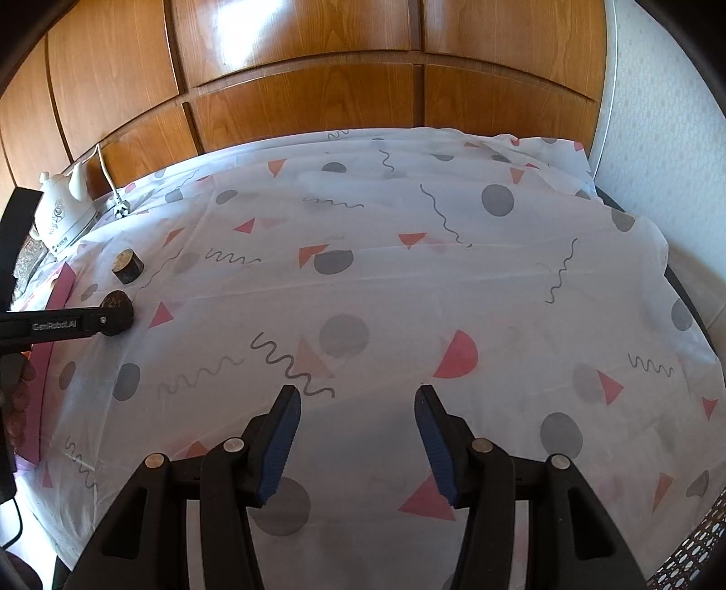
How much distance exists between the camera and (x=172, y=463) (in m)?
0.066

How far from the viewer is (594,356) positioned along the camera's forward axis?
0.451 ft

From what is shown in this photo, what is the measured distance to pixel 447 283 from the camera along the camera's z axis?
0.186 metres

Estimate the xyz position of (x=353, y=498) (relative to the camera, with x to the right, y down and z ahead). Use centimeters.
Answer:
(-0.1, 8.1, 10.6)

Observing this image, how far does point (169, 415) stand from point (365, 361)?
0.125m

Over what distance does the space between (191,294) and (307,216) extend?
0.130m

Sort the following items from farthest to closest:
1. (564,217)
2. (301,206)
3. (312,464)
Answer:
(301,206) > (564,217) > (312,464)

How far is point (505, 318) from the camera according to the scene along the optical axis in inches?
6.46

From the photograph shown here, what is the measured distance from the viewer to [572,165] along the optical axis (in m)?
0.275

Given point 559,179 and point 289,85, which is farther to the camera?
point 289,85

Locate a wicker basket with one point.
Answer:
[694,554]

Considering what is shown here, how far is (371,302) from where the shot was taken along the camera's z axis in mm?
180

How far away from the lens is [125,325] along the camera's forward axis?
0.587ft

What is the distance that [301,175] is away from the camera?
0.298 metres

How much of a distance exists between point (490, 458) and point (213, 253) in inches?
10.27

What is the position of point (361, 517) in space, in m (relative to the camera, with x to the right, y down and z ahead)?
(0.002, 0.088, 0.099)

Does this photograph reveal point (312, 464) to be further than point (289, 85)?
No

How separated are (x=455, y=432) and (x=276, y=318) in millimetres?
135
